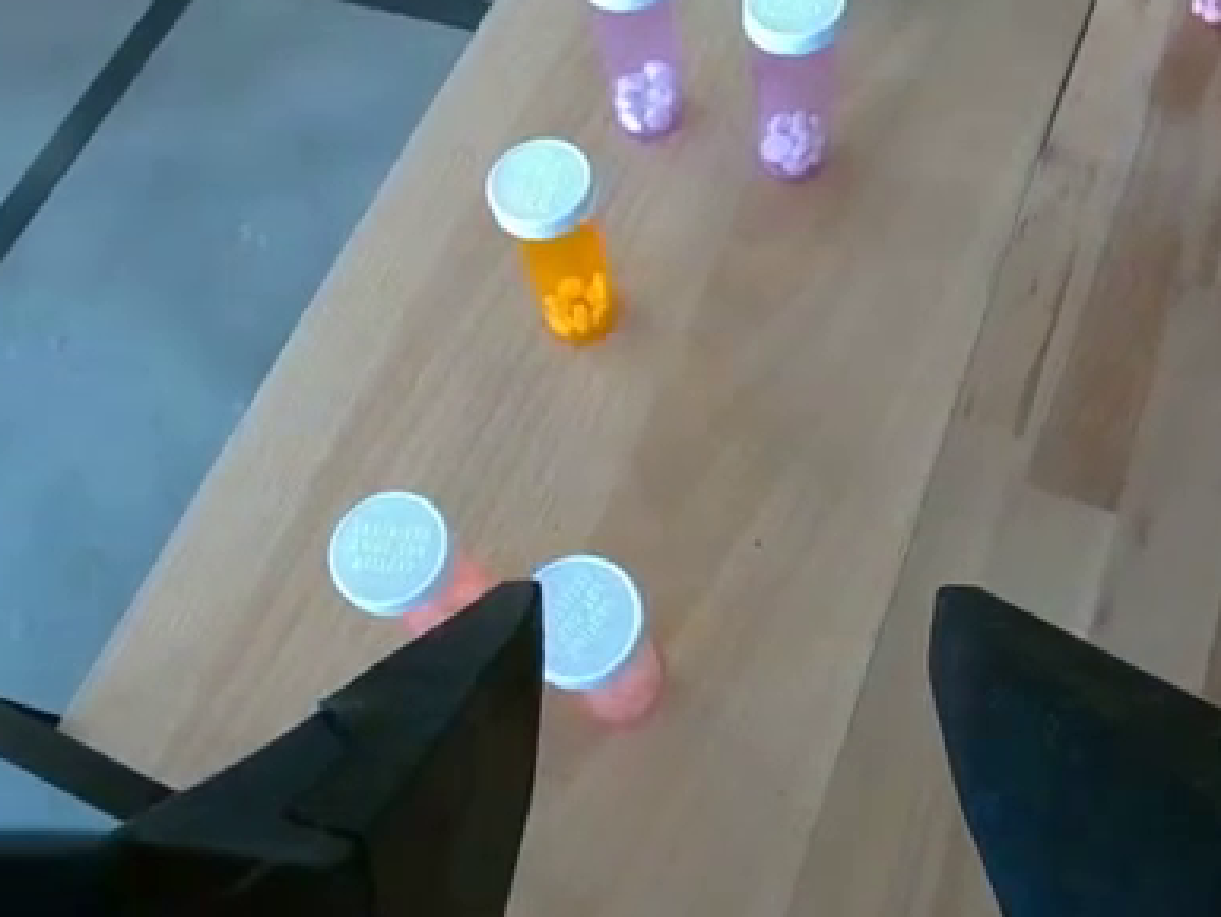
Q1. What's the grasp width for the orange bottle at pixel (540,179)?
A1. 2.1 cm

Q2. How far is the white cap at pixel (794,4) from me, looking through this camera?
A2. 26.6 cm

Q3. Calculate the distance from the orange bottle at pixel (540,179) to the pale red medicine bottle at pixel (604,664).
A3. 12.1 cm

